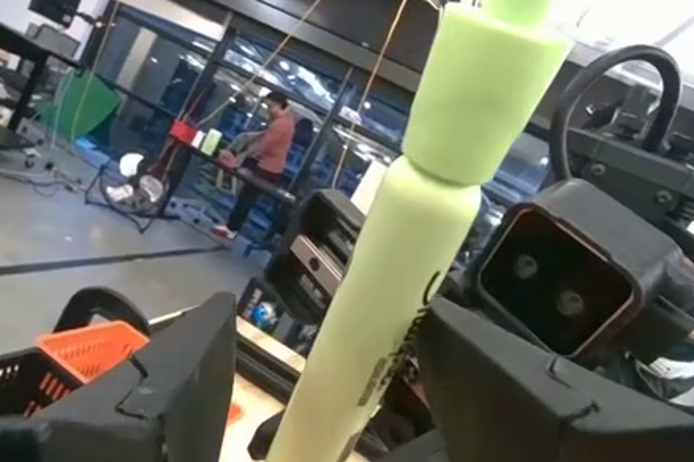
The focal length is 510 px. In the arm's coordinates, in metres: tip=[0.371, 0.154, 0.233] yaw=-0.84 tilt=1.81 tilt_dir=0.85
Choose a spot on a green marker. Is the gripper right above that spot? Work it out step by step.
Green marker: pixel (497, 56)
Where the gripper would land: (295, 387)
Offset right in the image ≈ 0.000 m
Offset up in the image ≈ -0.032 m, ignoring height (the point only appears above the landing spot because of the viewpoint)
Image right, in the arm's axes = (cos(yaw), sin(yaw)) = (cos(-0.84), sin(-0.84)) = (0.667, -0.745)
Image up, in the arm's axes = (-sin(yaw), cos(yaw)) = (0.745, 0.667)
Move = offset right × image right + offset up × image up = 0.000 × (0.667, -0.745) + (-0.032) × (0.745, 0.667) = (-0.024, -0.021) m
Target = tip + move = (0.371, 0.154) + (-0.024, -0.021) = (0.347, 0.133) m
Length of the move = √((-0.024)² + (-0.021)²) = 0.032 m
Lined up (within 0.02 m)? 0.032 ≥ 0.02, so no
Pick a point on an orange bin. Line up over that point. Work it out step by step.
Orange bin: pixel (90, 350)
Where the gripper would land: (295, 387)
Offset right in the image ≈ -0.116 m
Offset up in the image ≈ 0.339 m
Image right, in the arm's axes = (cos(yaw), sin(yaw)) = (cos(-0.84), sin(-0.84)) = (0.667, -0.745)
Image up, in the arm's axes = (-sin(yaw), cos(yaw)) = (0.745, 0.667)
Move = offset right × image right + offset up × image up = -0.116 × (0.667, -0.745) + 0.339 × (0.745, 0.667) = (0.175, 0.313) m
Target = tip + move = (0.371, 0.154) + (0.175, 0.313) = (0.546, 0.467) m
Length of the move = √(0.175² + 0.313²) = 0.359 m
Lined up to begin with (within 0.02 m)? 0.359 ≥ 0.02, so no
